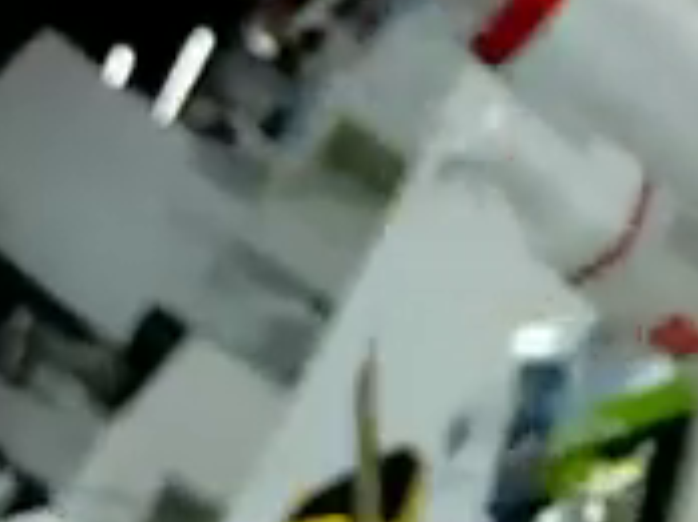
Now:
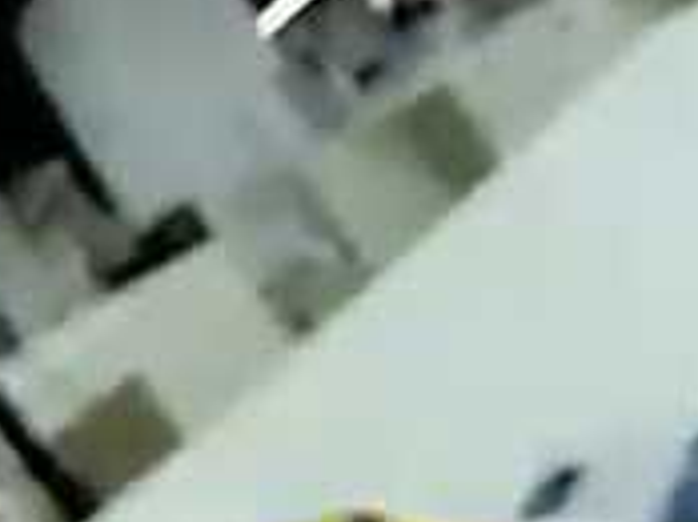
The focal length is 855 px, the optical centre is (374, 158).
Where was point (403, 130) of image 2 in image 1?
[321, 169]
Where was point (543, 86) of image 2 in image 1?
[425, 92]
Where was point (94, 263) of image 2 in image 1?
[93, 390]
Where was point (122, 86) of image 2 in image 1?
[58, 215]
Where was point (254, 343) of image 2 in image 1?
[258, 408]
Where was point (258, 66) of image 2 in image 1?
[171, 153]
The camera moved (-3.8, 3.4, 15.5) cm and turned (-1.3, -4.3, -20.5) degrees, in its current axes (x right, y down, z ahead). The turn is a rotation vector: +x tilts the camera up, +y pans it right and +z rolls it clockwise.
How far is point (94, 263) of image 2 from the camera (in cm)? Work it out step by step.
Match in image 1: (93, 390)
Lens distortion: too large to triangulate
Depth by eye: about 470.7 cm
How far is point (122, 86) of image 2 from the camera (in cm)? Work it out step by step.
Match in image 1: (58, 215)
Lens distortion: too large to triangulate
Depth by eye: about 436.5 cm
